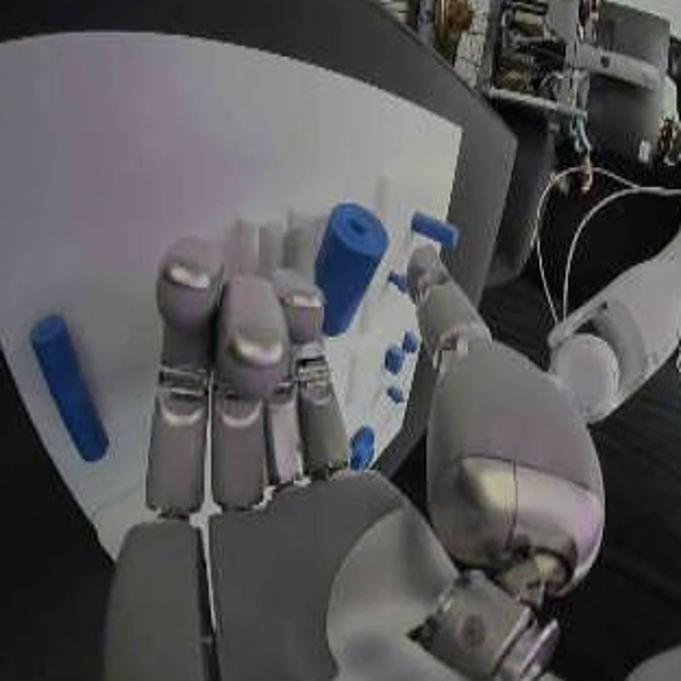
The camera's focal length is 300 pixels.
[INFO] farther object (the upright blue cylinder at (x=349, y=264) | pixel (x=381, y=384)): pixel (x=381, y=384)
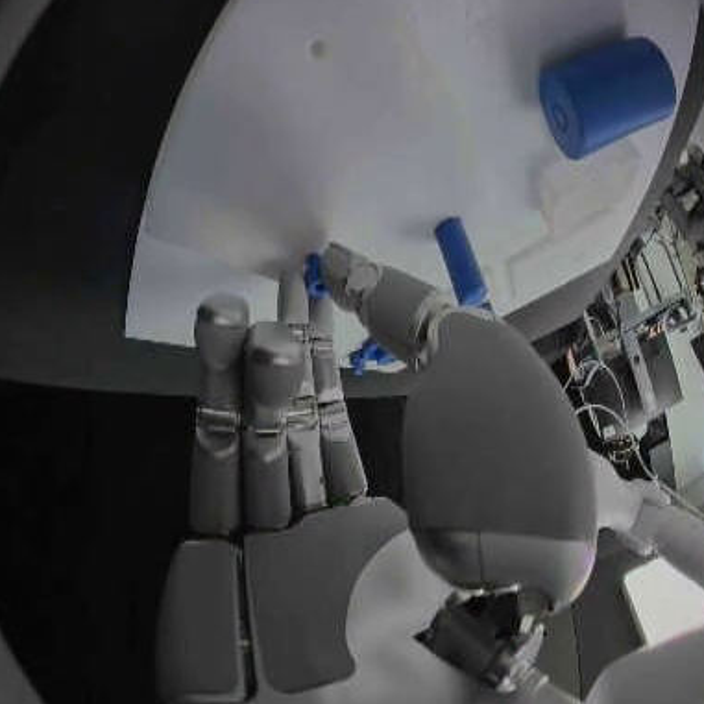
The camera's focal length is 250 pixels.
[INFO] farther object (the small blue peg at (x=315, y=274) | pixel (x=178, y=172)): small blue peg at (x=315, y=274)
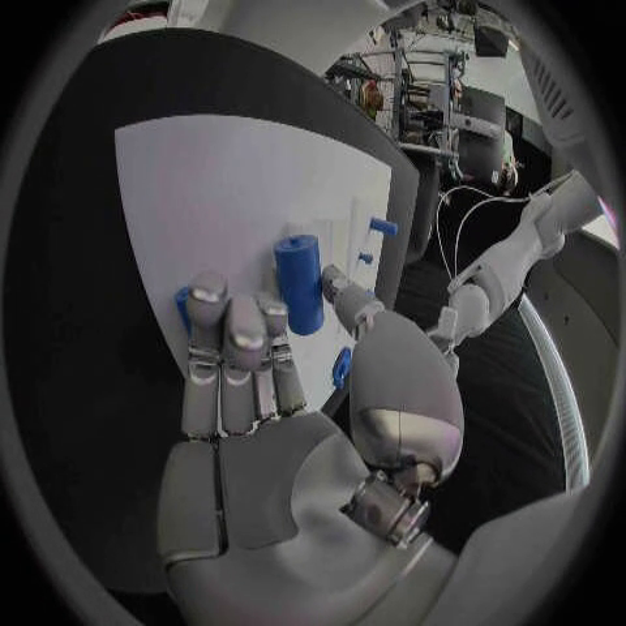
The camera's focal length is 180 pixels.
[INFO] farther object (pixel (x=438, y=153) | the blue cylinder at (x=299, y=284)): pixel (x=438, y=153)
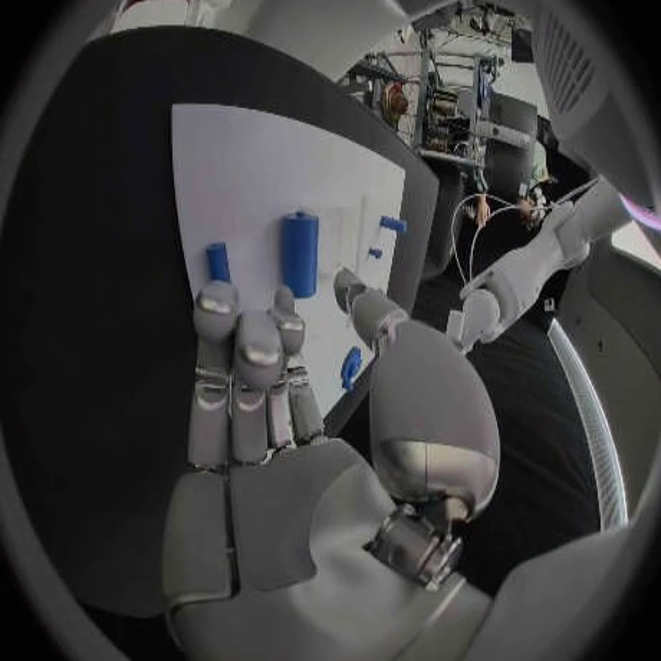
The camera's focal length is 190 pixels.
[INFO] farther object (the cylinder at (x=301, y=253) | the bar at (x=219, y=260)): cylinder
